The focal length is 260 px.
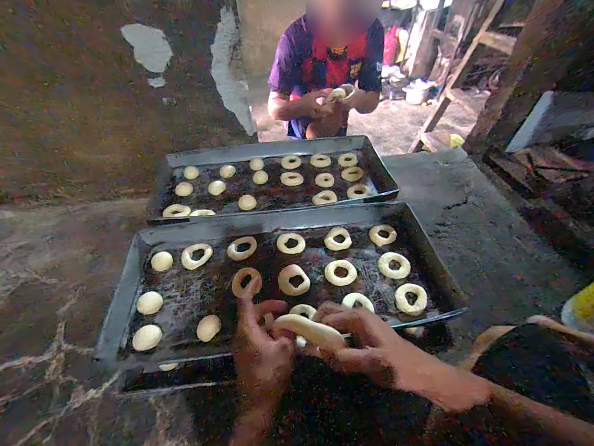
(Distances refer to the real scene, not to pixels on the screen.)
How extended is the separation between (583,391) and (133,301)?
837 millimetres

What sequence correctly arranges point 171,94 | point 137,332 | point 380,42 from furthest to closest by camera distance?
point 380,42 → point 171,94 → point 137,332

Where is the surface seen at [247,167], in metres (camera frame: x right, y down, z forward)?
(-0.195, -0.217, 1.007)

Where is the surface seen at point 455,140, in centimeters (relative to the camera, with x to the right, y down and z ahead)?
(148.9, -77.7, 242.1)

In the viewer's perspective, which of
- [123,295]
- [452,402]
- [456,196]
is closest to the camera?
[452,402]

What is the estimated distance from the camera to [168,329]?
24.55 inches

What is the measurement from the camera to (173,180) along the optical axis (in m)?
0.971

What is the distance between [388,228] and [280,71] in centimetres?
79.9

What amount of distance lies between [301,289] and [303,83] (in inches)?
36.25

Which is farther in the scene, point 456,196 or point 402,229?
point 456,196

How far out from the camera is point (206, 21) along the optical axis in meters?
0.796

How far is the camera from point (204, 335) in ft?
1.936

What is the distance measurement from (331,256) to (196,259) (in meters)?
0.392

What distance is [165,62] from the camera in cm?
84.4

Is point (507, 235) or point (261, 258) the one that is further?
point (261, 258)

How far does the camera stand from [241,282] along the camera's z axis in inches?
26.46

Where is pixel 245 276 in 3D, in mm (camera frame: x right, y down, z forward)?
(-135, 142, 682)

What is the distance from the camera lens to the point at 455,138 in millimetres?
2417

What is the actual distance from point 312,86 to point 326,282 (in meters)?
0.879

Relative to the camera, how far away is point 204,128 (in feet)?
3.270

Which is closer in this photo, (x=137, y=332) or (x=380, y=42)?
(x=137, y=332)

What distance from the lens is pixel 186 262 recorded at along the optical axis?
2.435 feet

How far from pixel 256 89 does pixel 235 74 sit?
3.002 feet
